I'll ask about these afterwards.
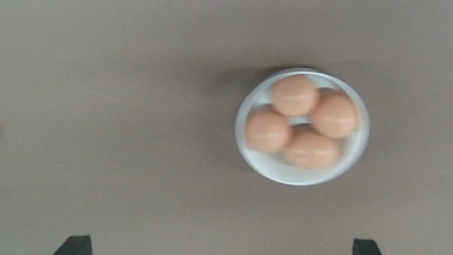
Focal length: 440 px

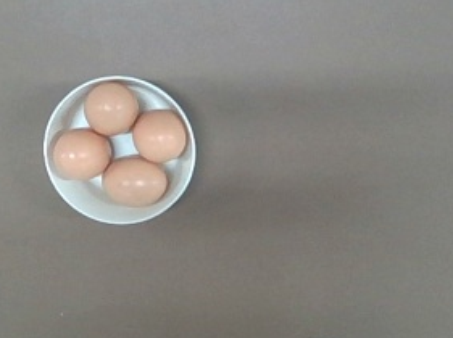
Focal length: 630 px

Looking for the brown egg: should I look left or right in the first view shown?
right
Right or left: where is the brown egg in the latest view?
left
